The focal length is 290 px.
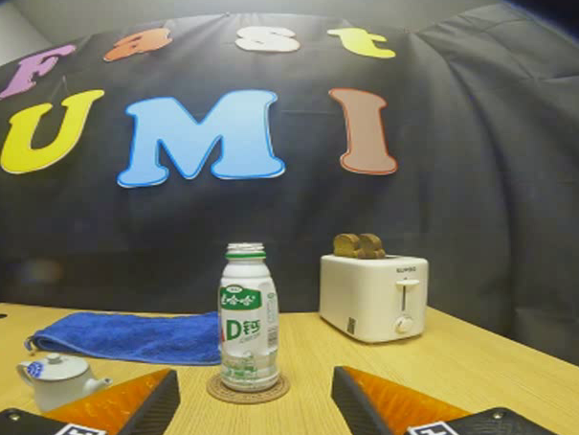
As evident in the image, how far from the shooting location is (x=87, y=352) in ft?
0.931

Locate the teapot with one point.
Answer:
(58, 380)

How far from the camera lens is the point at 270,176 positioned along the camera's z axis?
0.617 metres

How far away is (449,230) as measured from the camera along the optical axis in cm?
66.8

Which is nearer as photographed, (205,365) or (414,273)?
(205,365)

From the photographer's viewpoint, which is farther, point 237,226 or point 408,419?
point 237,226

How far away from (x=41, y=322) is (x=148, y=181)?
42.9 cm

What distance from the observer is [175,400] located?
4.15 inches

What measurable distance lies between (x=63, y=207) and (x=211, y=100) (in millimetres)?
462

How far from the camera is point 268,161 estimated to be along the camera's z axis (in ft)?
2.021

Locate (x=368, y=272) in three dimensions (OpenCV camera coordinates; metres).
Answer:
(0.121, 0.087, 0.418)

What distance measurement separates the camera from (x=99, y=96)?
57.4cm

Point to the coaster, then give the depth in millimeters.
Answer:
[249, 397], 234 millimeters

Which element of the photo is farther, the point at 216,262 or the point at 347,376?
the point at 216,262

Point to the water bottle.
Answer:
[250, 317]

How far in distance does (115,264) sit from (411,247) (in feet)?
2.279

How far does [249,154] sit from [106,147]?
0.338m

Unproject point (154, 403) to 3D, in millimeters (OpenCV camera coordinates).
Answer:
(-51, 81, 81)

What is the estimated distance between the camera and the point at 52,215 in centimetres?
54.2

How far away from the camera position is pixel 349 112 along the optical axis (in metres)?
0.655
